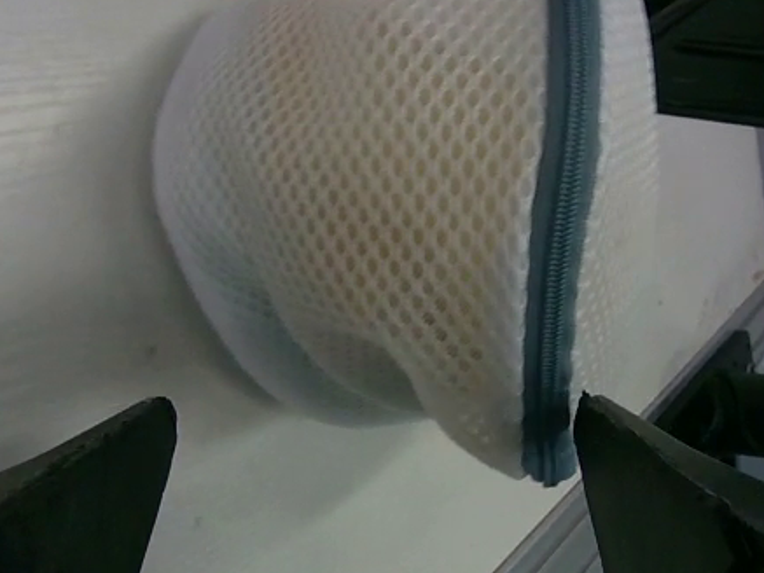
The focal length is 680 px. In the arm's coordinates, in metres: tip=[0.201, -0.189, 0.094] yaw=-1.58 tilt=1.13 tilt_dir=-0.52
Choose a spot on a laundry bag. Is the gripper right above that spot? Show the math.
Laundry bag: pixel (406, 180)
Going straight down, the gripper lands at: (183, 381)
Gap right in the picture ≈ -0.003 m
Gap up in the picture ≈ 0.047 m
Picture right, in the arm's axes = (cos(yaw), sin(yaw)) = (cos(-1.58), sin(-1.58)) = (-0.009, -1.000)
Picture up, in the arm's axes = (-sin(yaw), cos(yaw)) = (1.000, -0.009)
Move = gap right × picture right + gap up × picture up = -0.003 × (-0.009, -1.000) + 0.047 × (1.000, -0.009) = (0.047, 0.003) m
Target = tip + move = (0.201, -0.189) + (0.047, 0.003) = (0.248, -0.186) m
Length of the move = √(0.047² + 0.003²) = 0.047 m
Lined up (within 0.02 m)? 0.047 ≥ 0.02, so no
